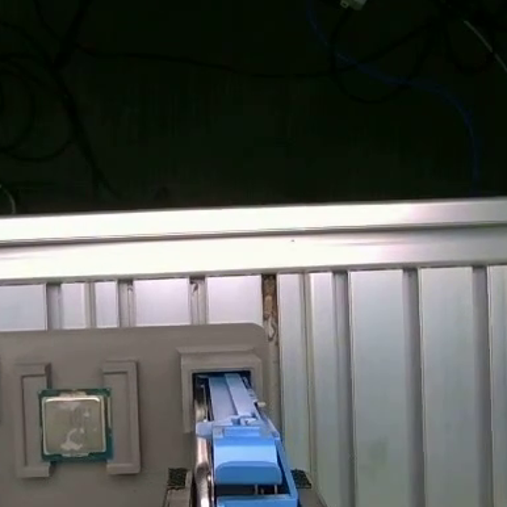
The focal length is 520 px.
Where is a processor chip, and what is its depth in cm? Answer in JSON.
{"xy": [74, 415], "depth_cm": 26.7}
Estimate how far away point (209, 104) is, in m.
1.12
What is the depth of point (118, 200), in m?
1.11
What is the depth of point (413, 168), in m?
1.13
